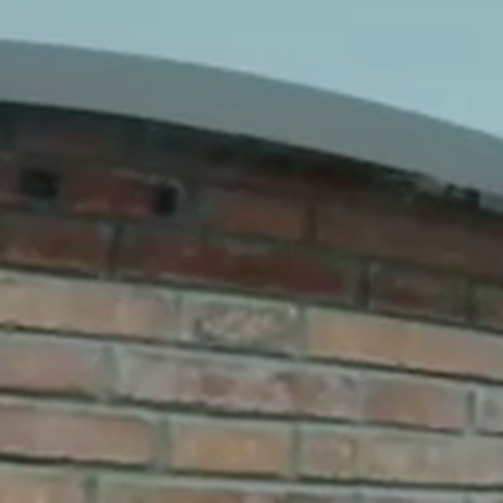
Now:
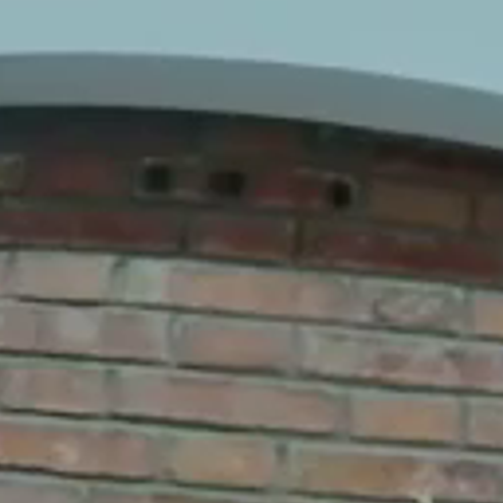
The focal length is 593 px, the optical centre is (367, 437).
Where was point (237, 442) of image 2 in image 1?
[41, 475]
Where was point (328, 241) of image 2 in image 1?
[147, 251]
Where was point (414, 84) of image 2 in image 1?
[240, 78]
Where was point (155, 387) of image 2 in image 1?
out of view
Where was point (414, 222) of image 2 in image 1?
[245, 232]
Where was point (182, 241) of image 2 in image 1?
out of view
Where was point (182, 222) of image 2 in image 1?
out of view
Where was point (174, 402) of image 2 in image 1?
out of view
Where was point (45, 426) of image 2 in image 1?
out of view
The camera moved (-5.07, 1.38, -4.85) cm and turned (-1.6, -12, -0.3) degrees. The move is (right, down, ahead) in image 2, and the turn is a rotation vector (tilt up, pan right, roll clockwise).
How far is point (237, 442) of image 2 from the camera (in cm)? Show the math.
Same point in image 1: (41, 475)
Lens distortion: too large to triangulate
Depth by eye ~ 57.9 cm
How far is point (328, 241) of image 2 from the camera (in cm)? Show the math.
Same point in image 1: (147, 251)
Lens distortion: too large to triangulate
Depth by eye ~ 59.9 cm
